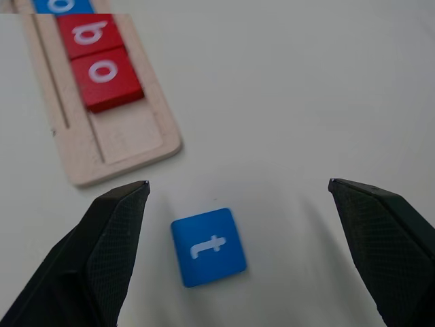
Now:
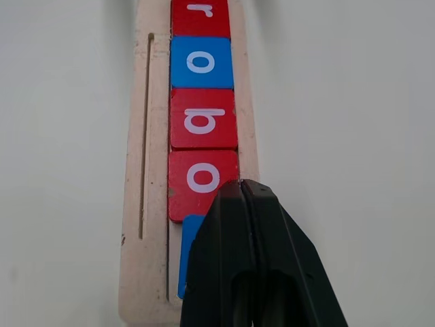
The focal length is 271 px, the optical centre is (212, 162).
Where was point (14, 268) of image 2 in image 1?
out of view
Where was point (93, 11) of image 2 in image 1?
out of view
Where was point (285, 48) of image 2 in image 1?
out of view
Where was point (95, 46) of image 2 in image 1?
out of view
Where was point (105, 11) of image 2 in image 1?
out of view
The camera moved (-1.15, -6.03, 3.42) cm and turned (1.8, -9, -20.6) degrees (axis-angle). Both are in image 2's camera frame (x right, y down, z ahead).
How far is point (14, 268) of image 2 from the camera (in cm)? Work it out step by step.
In image 1: out of view, so can't triangulate
Depth ~ 12.1 cm
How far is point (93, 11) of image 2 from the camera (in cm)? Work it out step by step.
In image 1: out of view, so can't triangulate
Depth ~ 16.9 cm
